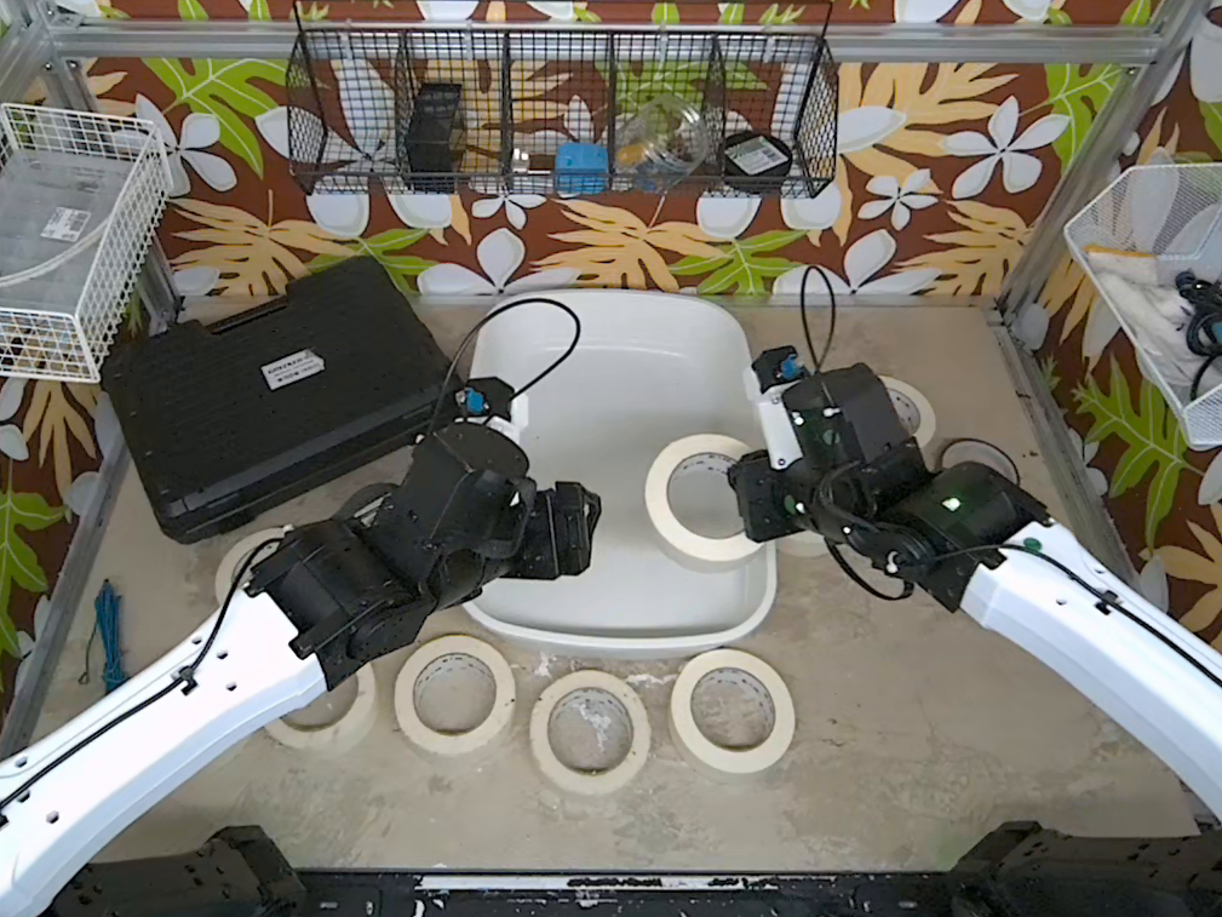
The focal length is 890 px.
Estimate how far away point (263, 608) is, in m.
0.488
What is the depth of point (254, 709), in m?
0.456
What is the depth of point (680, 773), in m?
0.841
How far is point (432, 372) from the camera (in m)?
1.071
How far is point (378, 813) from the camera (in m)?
0.816
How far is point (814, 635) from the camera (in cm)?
92.6
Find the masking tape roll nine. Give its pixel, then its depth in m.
(592, 784), 0.804 m
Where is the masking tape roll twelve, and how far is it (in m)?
(733, 711), 0.880 m
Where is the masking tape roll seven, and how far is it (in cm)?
(485, 733), 83.1 cm
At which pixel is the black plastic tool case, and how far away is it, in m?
(258, 406), 1.031 m
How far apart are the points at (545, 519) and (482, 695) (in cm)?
33.7
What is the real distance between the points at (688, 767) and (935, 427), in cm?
50.4
